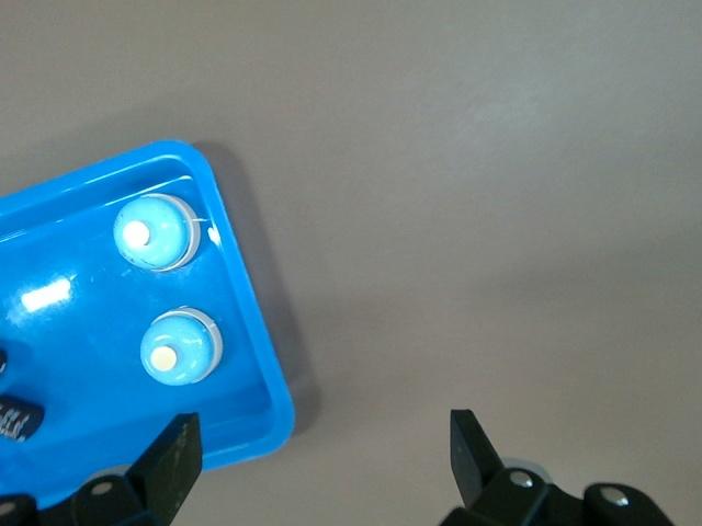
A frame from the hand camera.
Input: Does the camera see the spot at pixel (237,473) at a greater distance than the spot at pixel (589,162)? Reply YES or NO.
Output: YES
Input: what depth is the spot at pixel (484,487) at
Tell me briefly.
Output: Maybe 109 mm.
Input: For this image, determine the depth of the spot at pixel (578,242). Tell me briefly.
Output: About 335 mm.
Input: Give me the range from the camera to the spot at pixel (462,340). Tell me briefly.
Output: Depth: 352 mm.
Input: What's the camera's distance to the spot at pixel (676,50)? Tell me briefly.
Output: About 315 mm.
